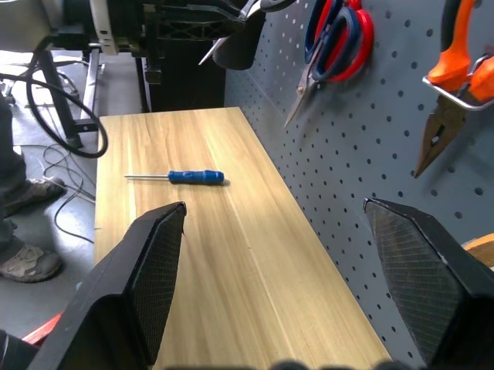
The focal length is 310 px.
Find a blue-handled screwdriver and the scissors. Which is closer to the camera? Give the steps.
Blue-handled screwdriver: pixel (206, 177), depth ~ 47.8 cm
Scissors: pixel (338, 27), depth ~ 27.1 cm
Compare the depths: 27.1 < 47.8
Closer to the camera: scissors
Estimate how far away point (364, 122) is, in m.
0.295
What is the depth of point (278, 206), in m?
0.462
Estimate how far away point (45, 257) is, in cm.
104.1
